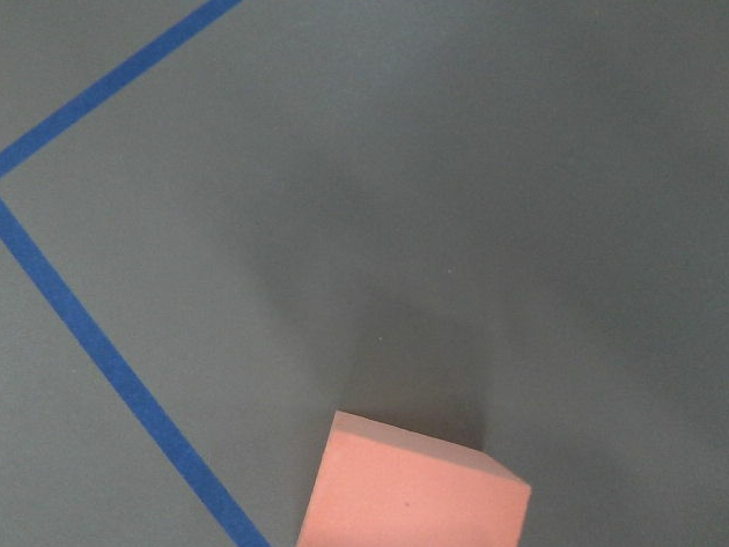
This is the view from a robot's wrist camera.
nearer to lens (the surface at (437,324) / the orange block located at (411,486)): orange block located at (411,486)
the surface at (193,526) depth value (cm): 21.5
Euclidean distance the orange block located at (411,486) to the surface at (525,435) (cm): 8.2
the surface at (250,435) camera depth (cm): 22.1
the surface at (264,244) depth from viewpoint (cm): 23.3
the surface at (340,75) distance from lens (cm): 24.5
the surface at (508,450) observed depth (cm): 22.1
